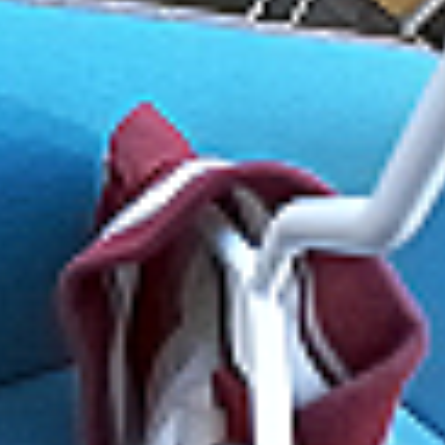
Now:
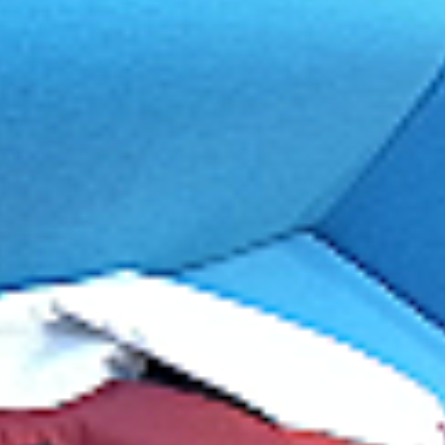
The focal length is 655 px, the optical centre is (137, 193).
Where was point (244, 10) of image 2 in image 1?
[207, 97]
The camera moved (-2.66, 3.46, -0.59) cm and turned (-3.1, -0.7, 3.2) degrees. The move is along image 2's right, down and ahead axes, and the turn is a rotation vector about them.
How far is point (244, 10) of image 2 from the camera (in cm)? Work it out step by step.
Same point in image 1: (207, 97)
Lens distortion: small
Corrected for the turn = (207, 97) rotated by (3.1, 0.7, -3.2) degrees = (209, 56)
Shift in y = 56 - 10 = 46 px
Pixels from centre = 56 - 193 = -137 px
Depth = (focal length * move down - pixels from centre * move ahead) / shift = (655 * 3.46 - (-137) * (-0.59)) / 46 = (2266.3 - 80.83) / 46 = 2185.47 / 46 = 47.5 cm
